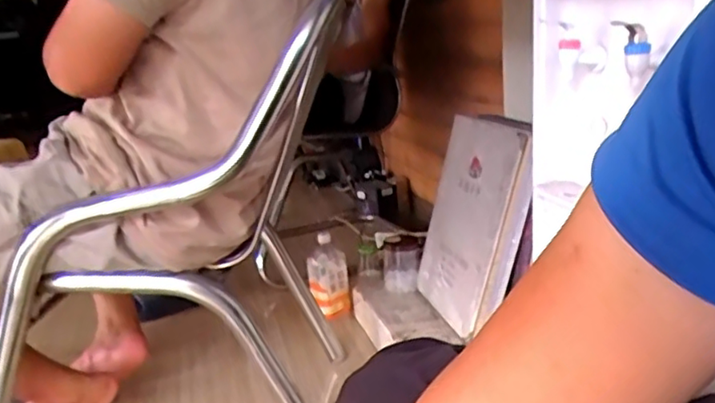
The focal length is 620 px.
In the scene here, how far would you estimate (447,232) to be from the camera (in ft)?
4.65

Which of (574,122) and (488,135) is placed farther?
(488,135)

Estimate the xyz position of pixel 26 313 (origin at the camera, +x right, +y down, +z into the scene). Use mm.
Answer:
(-476, 161, 895)

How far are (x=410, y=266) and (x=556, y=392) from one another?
1.31 m

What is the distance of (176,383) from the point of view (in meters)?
1.37

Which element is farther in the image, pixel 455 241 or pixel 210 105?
pixel 455 241

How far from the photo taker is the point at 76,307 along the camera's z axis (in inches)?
56.75

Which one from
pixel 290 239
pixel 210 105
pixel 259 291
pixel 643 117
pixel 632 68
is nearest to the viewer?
pixel 643 117

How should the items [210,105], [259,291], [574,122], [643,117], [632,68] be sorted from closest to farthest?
[643,117] → [632,68] → [574,122] → [210,105] → [259,291]

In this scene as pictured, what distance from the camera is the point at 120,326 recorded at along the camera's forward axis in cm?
124.5

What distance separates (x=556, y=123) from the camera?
33.21 inches

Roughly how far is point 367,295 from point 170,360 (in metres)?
0.49

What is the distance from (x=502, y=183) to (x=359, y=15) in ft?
3.31

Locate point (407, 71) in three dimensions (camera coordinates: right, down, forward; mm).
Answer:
(168, -439, 2101)

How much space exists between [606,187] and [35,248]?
778 mm

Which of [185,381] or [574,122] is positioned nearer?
[574,122]

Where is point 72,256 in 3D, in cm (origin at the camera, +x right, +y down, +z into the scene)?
(-39.0, 7.6, 85.3)

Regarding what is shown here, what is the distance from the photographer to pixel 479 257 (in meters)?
1.26

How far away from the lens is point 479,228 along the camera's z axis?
126.8 cm

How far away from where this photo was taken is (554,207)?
0.85 meters

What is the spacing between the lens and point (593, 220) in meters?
0.29

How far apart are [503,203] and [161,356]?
0.86 meters
